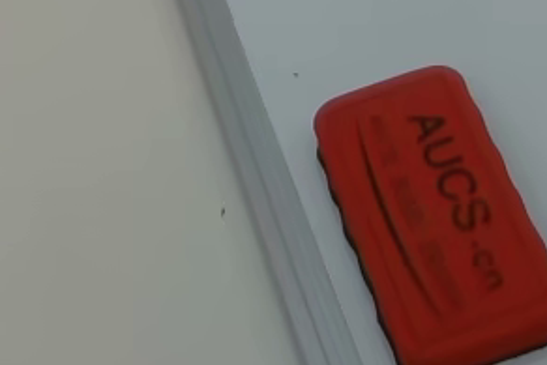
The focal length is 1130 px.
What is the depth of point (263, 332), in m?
0.374
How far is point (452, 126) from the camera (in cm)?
38.2
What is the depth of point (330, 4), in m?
0.448
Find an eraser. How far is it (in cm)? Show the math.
Position in the image: (441, 221)
Endpoints: (384, 80), (494, 361)
Size in pixels = sqrt((494 - 384)^2 + (361 - 80)^2) = 302 px
Physical size: about 10.5 cm
Depth = focal length * physical size / size in pixels = 1130 * 10.5 / 302 = 39.3 cm
